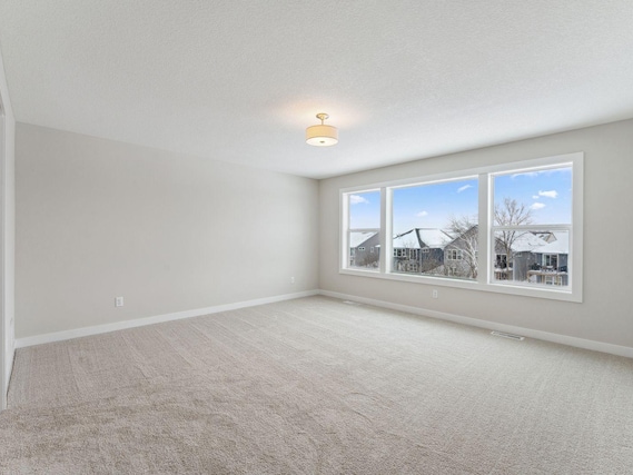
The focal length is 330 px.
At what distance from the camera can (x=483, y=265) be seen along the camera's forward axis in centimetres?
447

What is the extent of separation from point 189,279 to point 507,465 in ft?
14.6

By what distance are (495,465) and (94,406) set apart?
2711 millimetres

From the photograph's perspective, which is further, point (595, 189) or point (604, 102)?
point (595, 189)

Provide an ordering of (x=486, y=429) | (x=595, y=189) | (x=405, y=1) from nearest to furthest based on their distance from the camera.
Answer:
(x=405, y=1), (x=486, y=429), (x=595, y=189)

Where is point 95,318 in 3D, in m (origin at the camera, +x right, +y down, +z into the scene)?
(-2.79, 1.02, 4.17)

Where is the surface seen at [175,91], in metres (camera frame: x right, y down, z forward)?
(-1.23, -1.27, 2.85)

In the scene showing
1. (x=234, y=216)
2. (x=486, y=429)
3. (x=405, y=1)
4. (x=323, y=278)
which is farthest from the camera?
(x=323, y=278)

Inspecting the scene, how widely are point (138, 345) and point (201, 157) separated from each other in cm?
285

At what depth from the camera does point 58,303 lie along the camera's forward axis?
391 cm

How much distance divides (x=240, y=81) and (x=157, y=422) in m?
2.60

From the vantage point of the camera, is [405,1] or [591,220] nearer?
[405,1]

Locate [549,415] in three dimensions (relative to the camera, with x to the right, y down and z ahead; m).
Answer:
(1.65, 1.27, 2.28)

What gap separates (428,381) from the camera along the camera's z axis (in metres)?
2.84

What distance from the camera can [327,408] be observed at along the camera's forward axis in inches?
94.0

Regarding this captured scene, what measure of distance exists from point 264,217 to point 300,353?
10.0 ft

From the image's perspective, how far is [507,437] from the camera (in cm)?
204

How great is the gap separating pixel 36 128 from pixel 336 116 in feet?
11.3

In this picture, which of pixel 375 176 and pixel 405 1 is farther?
pixel 375 176

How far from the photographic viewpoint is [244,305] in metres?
5.64

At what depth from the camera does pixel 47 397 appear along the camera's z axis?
257cm

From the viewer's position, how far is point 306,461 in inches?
72.6

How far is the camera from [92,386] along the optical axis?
2.75m
